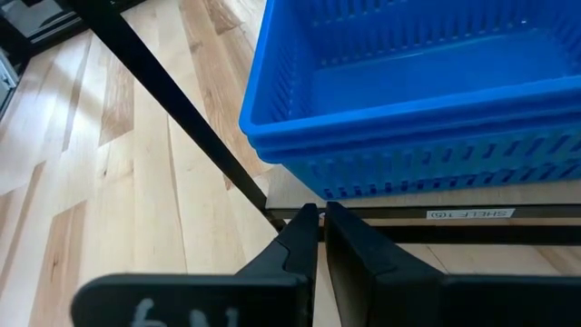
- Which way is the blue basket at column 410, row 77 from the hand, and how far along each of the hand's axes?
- 7.0 centimeters right, 4.2 centimeters up, 10.6 centimeters forward
